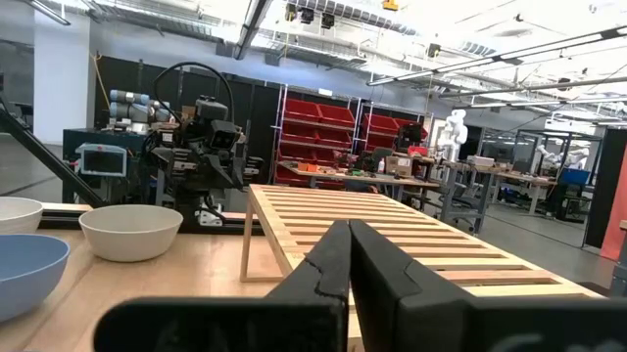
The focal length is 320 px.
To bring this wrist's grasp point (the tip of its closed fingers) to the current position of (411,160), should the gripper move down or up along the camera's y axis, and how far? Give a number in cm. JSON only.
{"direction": "up", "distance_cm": 21.7}

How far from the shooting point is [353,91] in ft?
17.96

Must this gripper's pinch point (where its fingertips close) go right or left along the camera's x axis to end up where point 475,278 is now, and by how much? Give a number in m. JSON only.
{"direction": "right", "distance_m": 0.125}

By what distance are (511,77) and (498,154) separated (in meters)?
1.30

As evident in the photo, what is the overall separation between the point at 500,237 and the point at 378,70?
3.16 metres

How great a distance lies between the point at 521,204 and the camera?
6119 millimetres

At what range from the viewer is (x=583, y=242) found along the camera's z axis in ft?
13.69

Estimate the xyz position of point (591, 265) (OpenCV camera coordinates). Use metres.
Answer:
(3.027, 0.962, 3.431)

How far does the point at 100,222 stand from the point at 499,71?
616.0 cm

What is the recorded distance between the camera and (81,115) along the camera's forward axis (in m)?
4.74

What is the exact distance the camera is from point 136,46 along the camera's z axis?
5.00 metres

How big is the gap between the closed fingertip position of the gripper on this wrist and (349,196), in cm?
44.5

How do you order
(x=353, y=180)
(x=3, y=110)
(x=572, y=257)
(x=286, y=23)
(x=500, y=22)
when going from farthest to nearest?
(x=286, y=23)
(x=500, y=22)
(x=572, y=257)
(x=353, y=180)
(x=3, y=110)

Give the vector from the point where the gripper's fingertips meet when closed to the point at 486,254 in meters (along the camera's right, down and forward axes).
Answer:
(0.172, 0.063, 0.225)

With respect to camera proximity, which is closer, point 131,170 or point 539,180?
point 131,170

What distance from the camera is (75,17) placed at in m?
4.66

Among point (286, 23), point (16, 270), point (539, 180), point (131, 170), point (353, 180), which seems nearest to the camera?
point (16, 270)

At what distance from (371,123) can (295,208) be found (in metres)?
4.52

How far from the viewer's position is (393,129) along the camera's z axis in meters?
4.84

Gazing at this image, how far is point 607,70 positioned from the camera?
4.77 meters

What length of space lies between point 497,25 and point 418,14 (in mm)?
1084

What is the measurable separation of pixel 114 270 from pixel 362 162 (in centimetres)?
323.9

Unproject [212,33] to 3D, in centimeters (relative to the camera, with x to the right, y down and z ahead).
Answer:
(-162.1, -226.8, 493.2)

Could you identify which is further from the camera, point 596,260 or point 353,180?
point 596,260

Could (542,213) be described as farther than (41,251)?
Yes

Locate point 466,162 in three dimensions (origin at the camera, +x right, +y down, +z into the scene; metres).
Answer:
(1.660, -0.167, 3.452)

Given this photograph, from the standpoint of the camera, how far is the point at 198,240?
2.255ft
